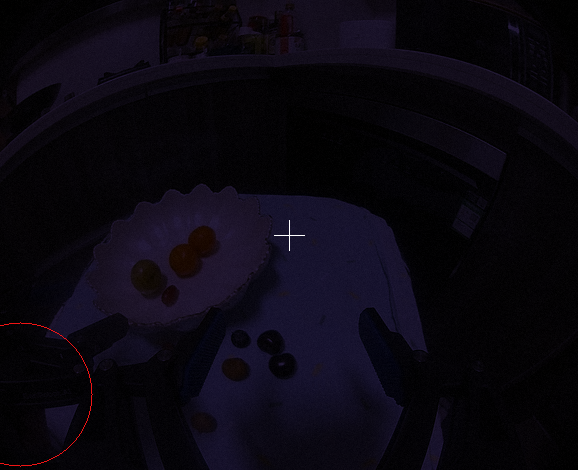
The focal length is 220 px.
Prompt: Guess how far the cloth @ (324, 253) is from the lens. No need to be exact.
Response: Approx. 0.35 m.

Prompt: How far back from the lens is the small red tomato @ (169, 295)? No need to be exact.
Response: Approx. 0.26 m.

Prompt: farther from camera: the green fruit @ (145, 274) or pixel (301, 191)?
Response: Pixel (301, 191).

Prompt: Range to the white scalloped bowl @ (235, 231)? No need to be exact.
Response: Approx. 0.36 m.

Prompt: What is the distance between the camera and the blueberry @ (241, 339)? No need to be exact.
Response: Approx. 0.23 m.

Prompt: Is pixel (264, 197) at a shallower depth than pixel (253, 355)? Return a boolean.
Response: False

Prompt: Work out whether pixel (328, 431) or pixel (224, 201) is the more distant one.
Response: Pixel (224, 201).

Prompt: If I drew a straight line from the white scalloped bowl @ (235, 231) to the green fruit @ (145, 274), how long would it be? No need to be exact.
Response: Approx. 0.16 m.

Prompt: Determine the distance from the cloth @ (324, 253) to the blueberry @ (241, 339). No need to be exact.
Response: Approx. 0.19 m.

